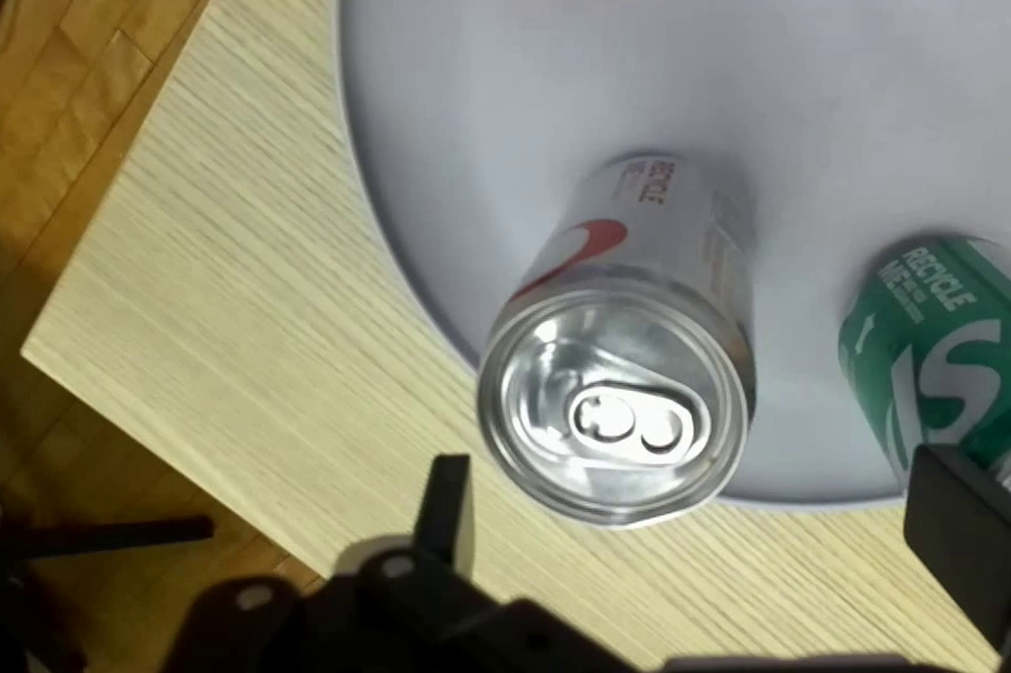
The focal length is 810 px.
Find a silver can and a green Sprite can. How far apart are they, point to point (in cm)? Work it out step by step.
Silver can: pixel (617, 364), depth ≈ 15.3 cm
Green Sprite can: pixel (988, 368), depth ≈ 17.1 cm
Difference in the image plane ≈ 8.0 cm
Depth difference = 17.1 − 15.3 = 1.8 cm
Distance = √(difference in the image plane² + depth difference²) = √(8.0² + 1.8²) = 8.2 cm
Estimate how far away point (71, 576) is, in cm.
145.4
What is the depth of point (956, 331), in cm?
18.7
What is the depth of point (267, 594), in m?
0.107
